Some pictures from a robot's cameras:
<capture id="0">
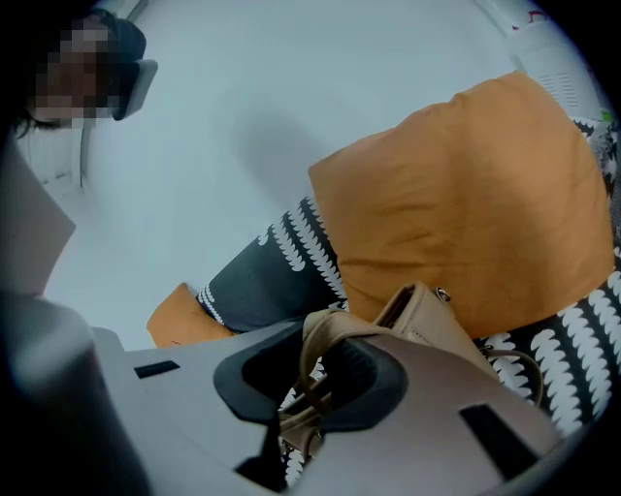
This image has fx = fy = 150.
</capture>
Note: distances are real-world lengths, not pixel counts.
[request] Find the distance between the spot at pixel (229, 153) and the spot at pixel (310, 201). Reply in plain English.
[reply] About 359 millimetres apart.
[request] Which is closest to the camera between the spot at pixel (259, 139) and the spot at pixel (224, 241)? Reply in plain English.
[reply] The spot at pixel (259, 139).
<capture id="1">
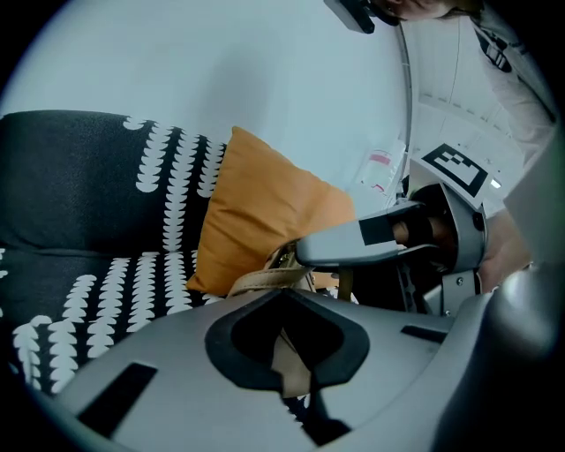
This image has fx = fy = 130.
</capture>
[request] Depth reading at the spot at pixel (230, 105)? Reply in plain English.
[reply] Approximately 319 millimetres.
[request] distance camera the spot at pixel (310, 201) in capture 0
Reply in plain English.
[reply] Approximately 391 millimetres.
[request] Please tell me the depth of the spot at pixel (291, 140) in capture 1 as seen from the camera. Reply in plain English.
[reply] Roughly 540 millimetres from the viewpoint.
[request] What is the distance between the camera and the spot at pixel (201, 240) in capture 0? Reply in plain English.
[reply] Its depth is about 606 millimetres.
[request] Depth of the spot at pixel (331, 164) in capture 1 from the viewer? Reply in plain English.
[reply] I'd estimate 820 millimetres.
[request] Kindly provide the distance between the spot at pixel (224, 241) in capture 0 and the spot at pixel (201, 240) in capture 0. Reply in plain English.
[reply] That's roughly 149 millimetres.
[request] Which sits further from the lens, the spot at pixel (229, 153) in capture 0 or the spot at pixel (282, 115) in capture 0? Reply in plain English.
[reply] I think the spot at pixel (229, 153) in capture 0.
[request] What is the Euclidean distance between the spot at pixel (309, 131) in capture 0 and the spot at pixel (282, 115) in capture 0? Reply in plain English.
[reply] About 101 millimetres apart.
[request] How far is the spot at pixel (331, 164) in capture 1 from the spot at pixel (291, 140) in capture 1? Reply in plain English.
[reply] Around 397 millimetres.
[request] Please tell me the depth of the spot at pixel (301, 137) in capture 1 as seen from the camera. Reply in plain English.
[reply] It's about 562 millimetres away.
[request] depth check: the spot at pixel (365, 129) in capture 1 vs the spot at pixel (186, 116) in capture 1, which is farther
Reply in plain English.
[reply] The spot at pixel (365, 129) in capture 1 is further away.
